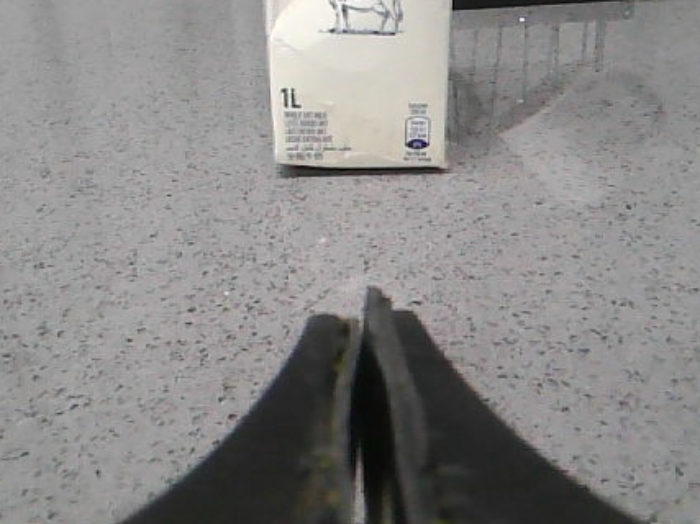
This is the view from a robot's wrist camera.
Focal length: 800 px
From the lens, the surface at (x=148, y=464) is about 20.8 centimeters away.
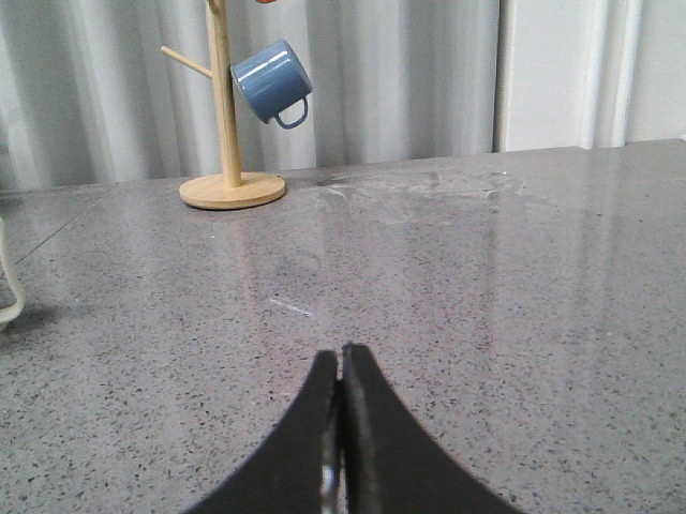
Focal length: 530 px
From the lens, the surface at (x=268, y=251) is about 47.2 centimeters away.
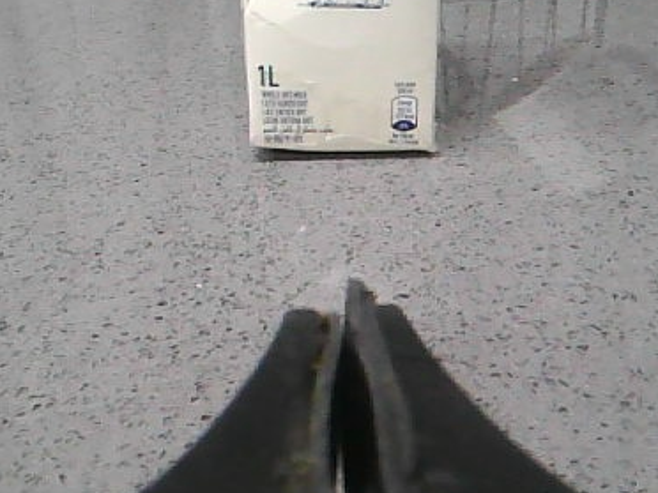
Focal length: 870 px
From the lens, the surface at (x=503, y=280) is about 26.7 centimeters away.
